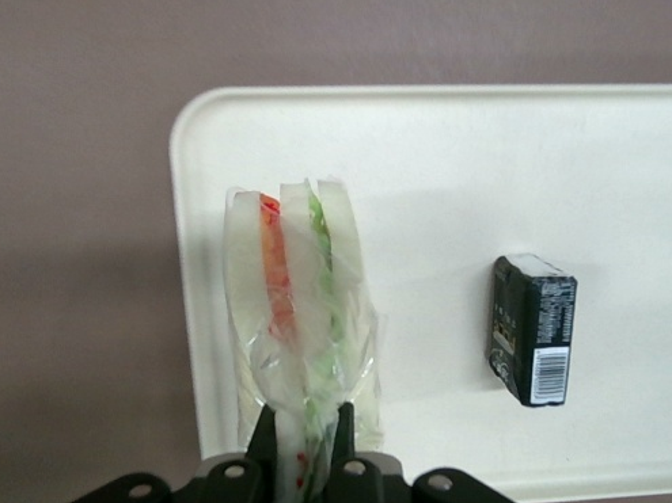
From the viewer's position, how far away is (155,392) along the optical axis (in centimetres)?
33.3

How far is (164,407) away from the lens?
33.6 cm

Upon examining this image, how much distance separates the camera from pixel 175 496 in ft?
0.38

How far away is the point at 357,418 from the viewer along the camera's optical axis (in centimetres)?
16.0

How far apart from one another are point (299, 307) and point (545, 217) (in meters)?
0.20

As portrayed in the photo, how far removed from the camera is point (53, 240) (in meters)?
0.31

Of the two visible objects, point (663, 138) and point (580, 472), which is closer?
point (663, 138)

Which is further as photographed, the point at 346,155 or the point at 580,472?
the point at 580,472

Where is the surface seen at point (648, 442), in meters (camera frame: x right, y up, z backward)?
(0.214, -0.131, -0.344)

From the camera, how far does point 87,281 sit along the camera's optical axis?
0.32 m

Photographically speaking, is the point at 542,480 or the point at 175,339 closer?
the point at 175,339

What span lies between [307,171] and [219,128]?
0.176 ft

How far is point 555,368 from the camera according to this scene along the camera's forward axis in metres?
0.28

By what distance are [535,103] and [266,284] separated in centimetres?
20.7

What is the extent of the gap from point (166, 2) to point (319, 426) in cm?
24.3

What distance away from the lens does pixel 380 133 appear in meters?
0.30

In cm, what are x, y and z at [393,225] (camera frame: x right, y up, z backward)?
(3.4, 1.5, -30.9)

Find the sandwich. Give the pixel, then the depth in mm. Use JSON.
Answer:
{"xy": [297, 316], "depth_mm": 163}
